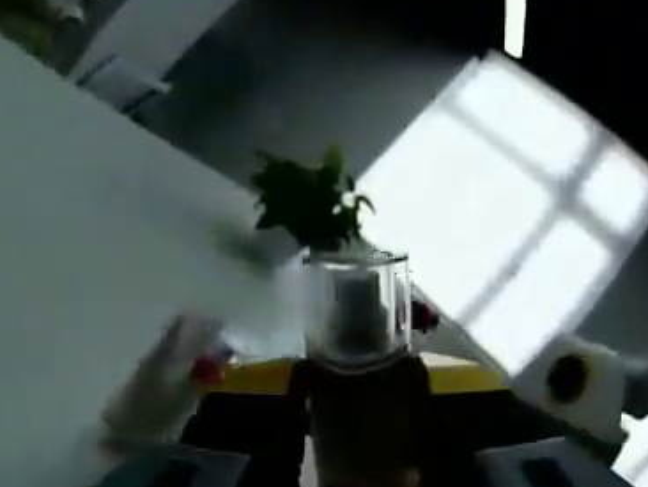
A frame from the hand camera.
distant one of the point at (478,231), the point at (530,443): point at (478,231)
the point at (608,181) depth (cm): 198
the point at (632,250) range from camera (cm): 185
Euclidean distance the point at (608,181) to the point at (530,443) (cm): 272
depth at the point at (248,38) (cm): 307
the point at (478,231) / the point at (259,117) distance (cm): 193
